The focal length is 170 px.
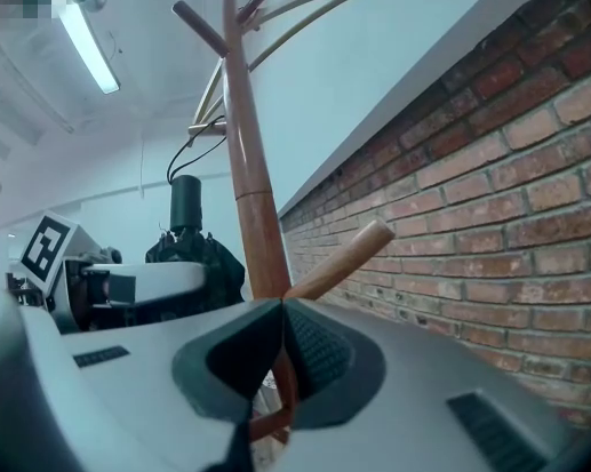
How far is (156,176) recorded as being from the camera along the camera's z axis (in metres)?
1.627

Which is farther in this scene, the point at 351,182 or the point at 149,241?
the point at 149,241

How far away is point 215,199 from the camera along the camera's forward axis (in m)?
1.840

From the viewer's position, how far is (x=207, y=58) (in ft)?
3.702

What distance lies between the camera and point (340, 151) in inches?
20.03

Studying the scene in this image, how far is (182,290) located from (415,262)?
56.8 centimetres

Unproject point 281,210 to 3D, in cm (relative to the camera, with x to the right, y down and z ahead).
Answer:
(-10.7, -19.7, 134.5)

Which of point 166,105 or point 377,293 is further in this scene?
point 166,105

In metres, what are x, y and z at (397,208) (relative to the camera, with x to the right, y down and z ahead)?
(0.316, -0.078, 0.494)

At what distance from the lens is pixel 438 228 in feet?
1.245

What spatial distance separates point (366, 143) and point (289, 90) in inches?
19.48

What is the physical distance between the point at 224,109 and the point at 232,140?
46 mm

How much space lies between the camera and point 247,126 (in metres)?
0.133

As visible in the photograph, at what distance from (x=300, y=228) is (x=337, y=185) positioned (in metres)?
0.638

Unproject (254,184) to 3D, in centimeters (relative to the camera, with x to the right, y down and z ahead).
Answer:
(-3.3, -4.1, 13.1)

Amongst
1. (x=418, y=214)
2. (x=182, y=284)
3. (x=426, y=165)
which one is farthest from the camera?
(x=418, y=214)

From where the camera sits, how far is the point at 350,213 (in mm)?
726

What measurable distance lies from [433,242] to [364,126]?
35.8cm

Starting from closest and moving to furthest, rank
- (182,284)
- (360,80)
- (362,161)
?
(182,284) < (360,80) < (362,161)

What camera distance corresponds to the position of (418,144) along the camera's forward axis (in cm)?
36.4

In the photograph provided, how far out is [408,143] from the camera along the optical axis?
39.0 centimetres

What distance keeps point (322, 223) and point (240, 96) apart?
2.879ft

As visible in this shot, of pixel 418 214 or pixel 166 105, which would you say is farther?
pixel 166 105
